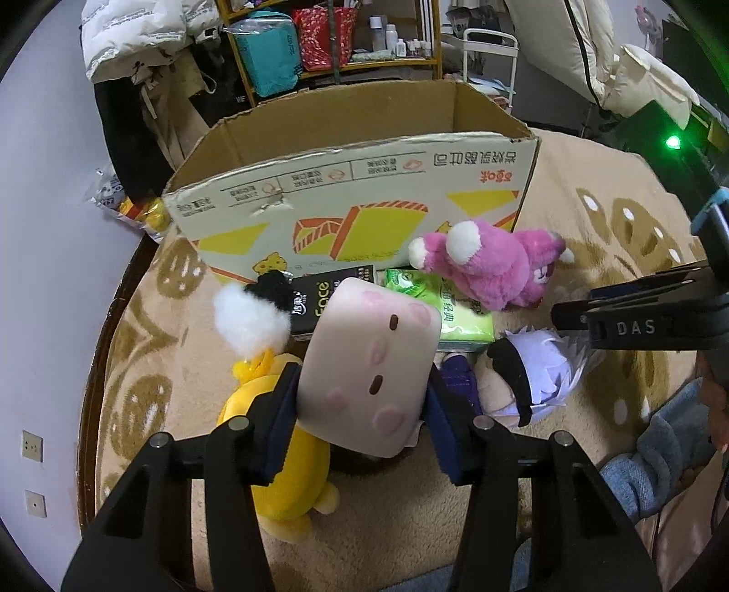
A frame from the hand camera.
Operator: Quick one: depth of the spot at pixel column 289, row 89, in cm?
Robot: That's 74 centimeters.
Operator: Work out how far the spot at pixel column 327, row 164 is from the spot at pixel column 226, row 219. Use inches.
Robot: That's roughly 3 inches.
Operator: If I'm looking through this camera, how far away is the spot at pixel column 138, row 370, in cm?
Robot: The camera is 22 centimeters from the spot at pixel column 138, row 370.
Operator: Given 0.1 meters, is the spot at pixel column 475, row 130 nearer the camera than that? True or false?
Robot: false
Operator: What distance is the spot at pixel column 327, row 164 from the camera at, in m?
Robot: Approximately 0.14 meters.
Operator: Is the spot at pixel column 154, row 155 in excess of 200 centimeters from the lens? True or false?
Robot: false
